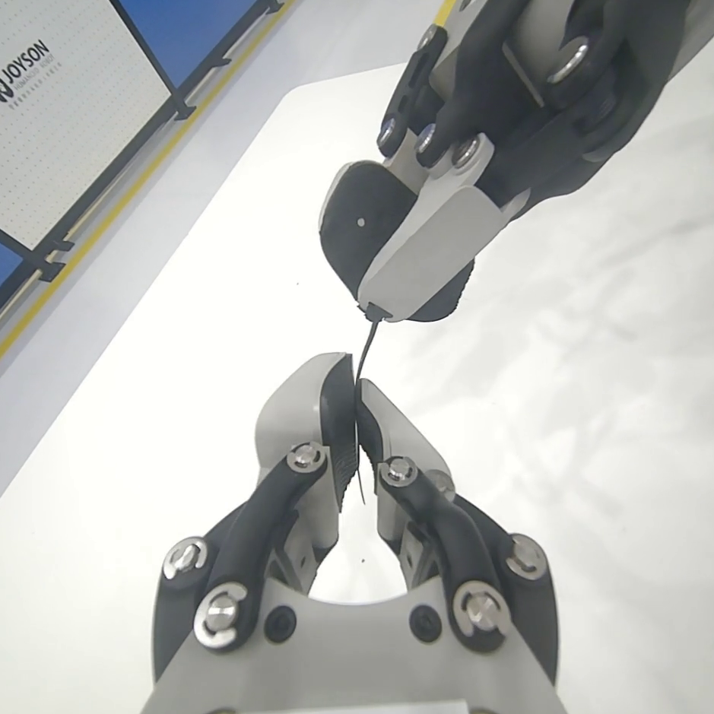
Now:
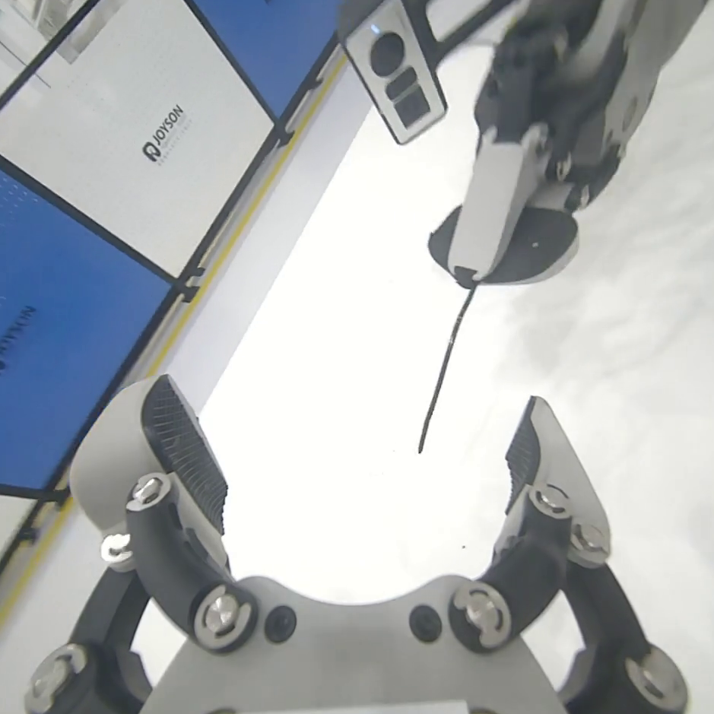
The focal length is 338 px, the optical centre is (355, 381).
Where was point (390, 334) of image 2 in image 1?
[295, 341]
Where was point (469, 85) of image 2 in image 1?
[379, 102]
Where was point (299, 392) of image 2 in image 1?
[188, 400]
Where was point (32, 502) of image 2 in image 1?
out of view
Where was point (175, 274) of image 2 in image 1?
[29, 244]
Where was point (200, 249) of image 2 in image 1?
[67, 220]
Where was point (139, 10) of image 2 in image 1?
out of view
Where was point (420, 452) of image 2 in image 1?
hidden
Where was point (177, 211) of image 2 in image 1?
[36, 168]
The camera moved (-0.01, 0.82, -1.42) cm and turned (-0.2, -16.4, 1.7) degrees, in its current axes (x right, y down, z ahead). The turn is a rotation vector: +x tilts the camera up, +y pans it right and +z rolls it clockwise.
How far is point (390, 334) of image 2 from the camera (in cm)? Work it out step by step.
Same point in image 1: (295, 341)
Lens distortion: small
With the camera's turn undone = (295, 341) rotated by (0.2, 16.4, -1.7) degrees = (391, 341)
Shift in y = 341 - 334 = 7 px, too small to triangulate
Depth: about 34.8 cm
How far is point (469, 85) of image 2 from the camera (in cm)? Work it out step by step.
Same point in image 1: (379, 102)
Lens distortion: small
With the camera's turn undone = (379, 102) rotated by (0.2, 16.4, -1.7) degrees = (472, 81)
Shift in y = 81 - 85 = -4 px, too small to triangulate
Depth: about 45.5 cm
